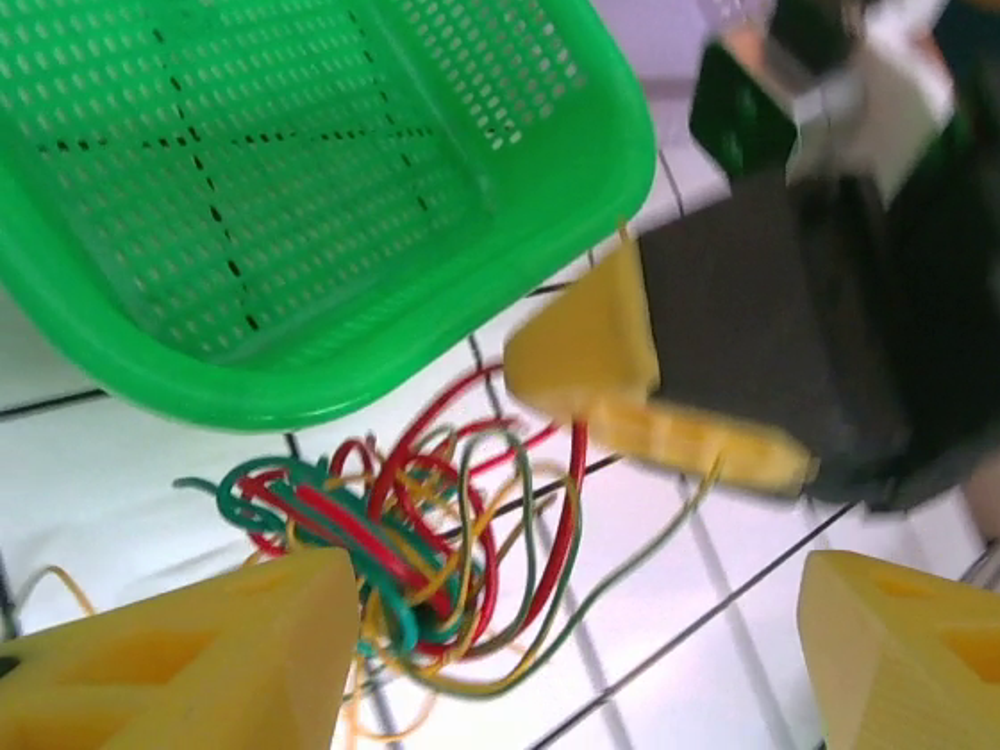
How much does the wrist need to advance for the fingertips to be even with the green basket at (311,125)?
=> 27.5 centimeters
how far left or right do the fingers have to go to be in line with the green basket
=> 12.6 centimeters left
